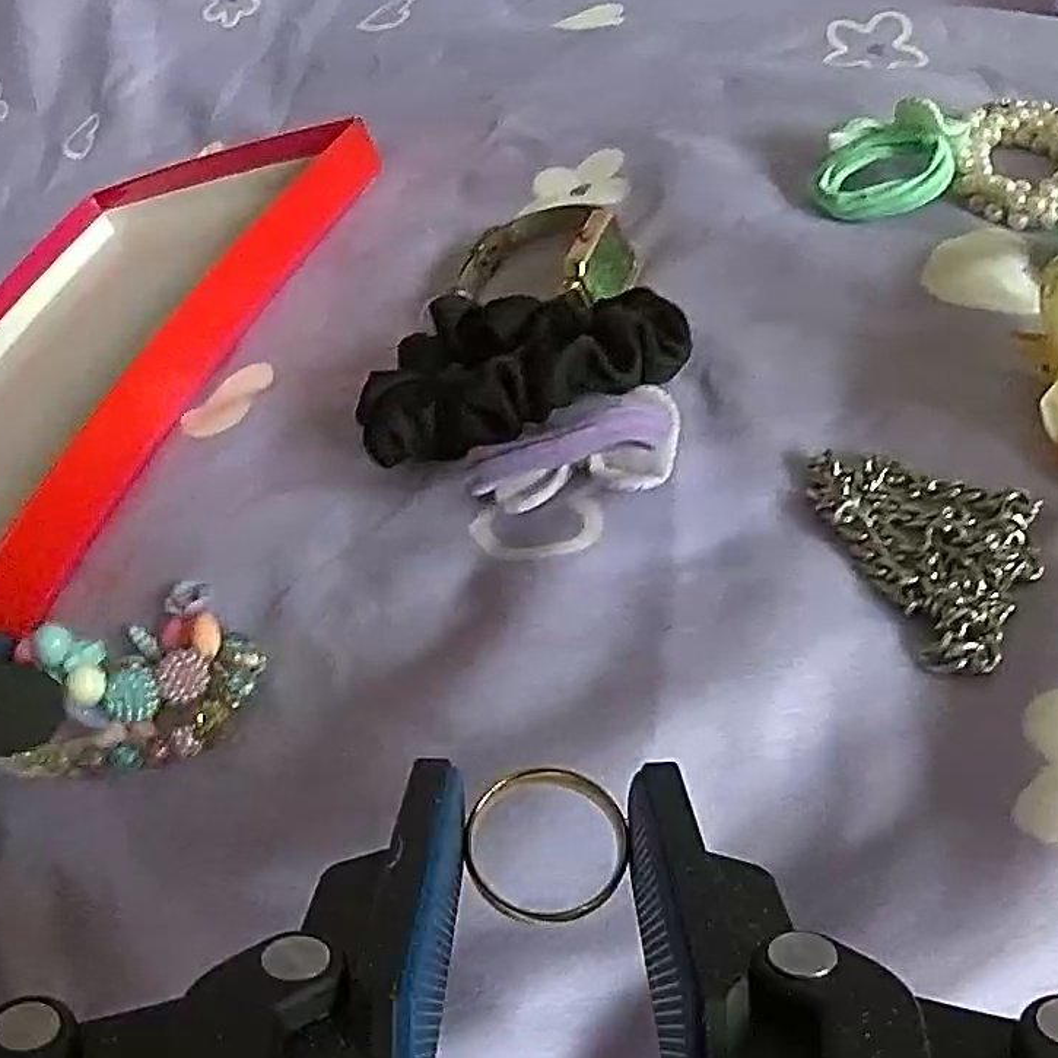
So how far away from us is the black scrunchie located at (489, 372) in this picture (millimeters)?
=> 215
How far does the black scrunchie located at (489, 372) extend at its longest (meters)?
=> 0.086
